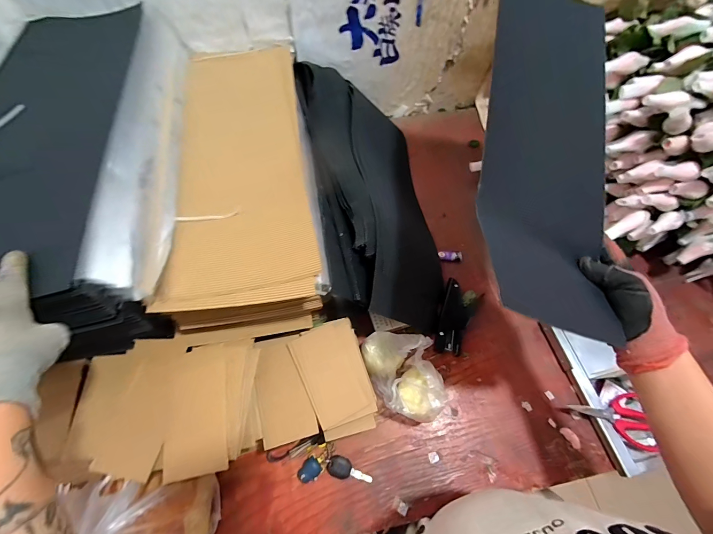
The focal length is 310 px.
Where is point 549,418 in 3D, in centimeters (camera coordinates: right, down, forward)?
(33.9, 26.6, 54.4)

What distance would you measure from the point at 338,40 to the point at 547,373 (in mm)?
849

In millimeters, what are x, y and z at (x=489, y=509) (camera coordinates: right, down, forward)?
(136, 249, 317)

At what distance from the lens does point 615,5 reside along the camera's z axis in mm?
601

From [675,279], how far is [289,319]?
0.831m

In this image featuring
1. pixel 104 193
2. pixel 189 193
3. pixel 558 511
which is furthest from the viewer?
pixel 189 193

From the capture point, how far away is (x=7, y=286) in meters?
0.315

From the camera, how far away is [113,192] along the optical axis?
0.403 metres

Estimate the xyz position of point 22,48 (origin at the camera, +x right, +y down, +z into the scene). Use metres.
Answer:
(-0.554, -0.363, 0.513)

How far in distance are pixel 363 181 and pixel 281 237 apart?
204 millimetres

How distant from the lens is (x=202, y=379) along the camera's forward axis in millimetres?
437

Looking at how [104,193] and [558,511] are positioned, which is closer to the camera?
[558,511]

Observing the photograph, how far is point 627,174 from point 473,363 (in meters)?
0.457

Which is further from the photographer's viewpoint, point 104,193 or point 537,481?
point 537,481

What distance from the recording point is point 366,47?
75.2 centimetres

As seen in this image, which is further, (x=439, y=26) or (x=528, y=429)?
(x=439, y=26)

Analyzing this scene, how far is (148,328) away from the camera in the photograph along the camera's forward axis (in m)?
0.440

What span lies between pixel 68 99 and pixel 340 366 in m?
0.654

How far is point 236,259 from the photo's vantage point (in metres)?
0.436

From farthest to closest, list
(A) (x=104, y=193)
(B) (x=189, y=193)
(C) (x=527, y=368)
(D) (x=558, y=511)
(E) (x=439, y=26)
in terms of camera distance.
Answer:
(E) (x=439, y=26), (C) (x=527, y=368), (B) (x=189, y=193), (A) (x=104, y=193), (D) (x=558, y=511)

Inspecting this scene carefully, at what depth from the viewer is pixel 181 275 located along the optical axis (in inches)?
16.09

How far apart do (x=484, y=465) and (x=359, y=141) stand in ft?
2.096

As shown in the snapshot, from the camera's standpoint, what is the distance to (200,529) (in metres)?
0.441
